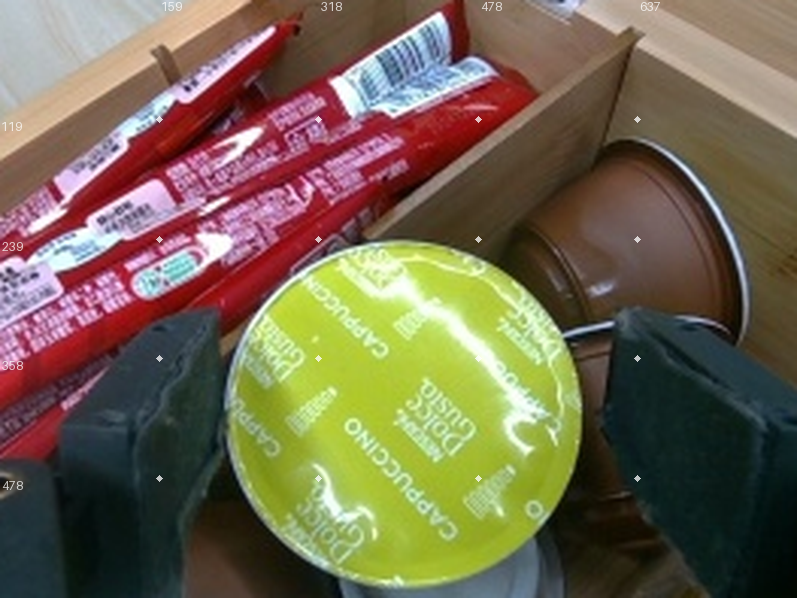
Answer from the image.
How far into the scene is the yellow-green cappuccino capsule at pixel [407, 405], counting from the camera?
About 3.3 inches.
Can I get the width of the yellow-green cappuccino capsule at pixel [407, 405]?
About 1.8 inches.
